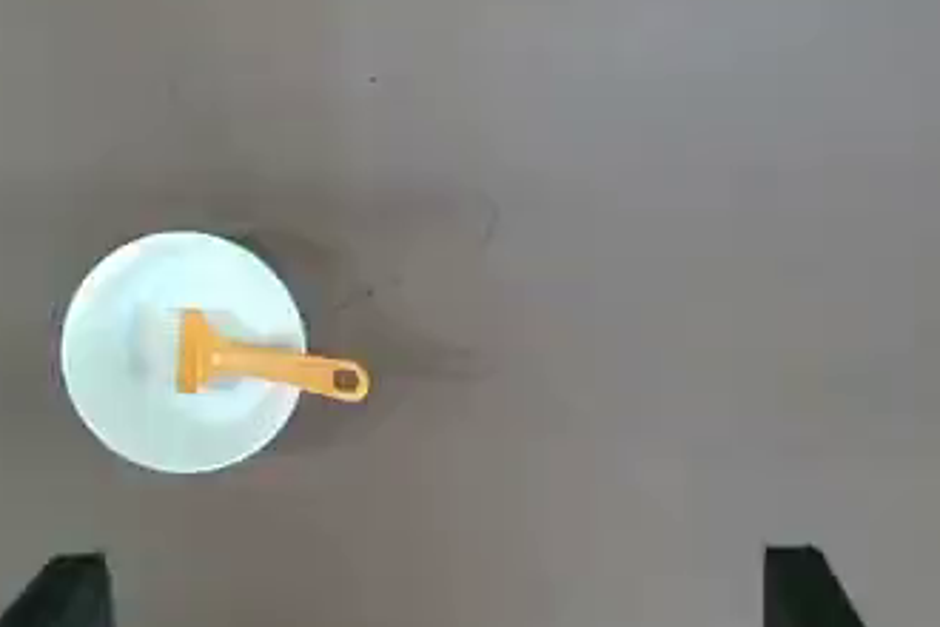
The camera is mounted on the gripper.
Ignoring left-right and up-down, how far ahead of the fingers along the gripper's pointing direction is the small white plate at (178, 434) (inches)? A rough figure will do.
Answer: 15 inches
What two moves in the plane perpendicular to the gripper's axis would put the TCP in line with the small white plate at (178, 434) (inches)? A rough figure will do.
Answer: 6 inches left and 5 inches down
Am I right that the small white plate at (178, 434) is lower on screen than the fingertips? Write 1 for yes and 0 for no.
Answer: 0
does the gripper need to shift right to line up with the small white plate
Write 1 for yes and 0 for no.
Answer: 0
